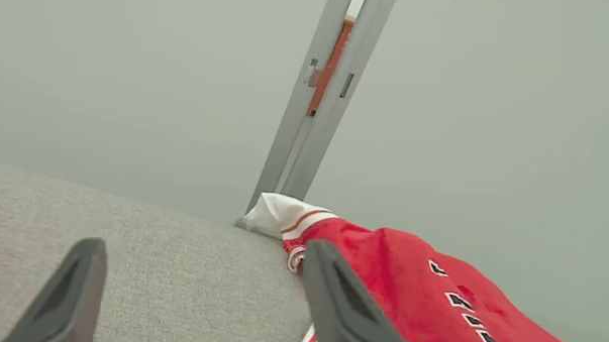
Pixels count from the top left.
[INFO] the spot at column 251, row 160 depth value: 776mm.
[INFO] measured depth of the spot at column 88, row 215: 376mm.
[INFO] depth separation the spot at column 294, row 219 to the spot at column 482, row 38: 298mm.
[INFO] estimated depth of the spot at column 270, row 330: 327mm.
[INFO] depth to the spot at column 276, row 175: 793mm.
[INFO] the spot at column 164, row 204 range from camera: 776mm.
